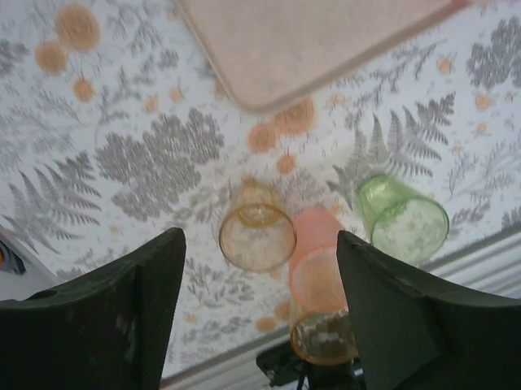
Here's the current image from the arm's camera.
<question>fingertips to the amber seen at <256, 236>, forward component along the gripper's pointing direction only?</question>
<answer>99 mm</answer>
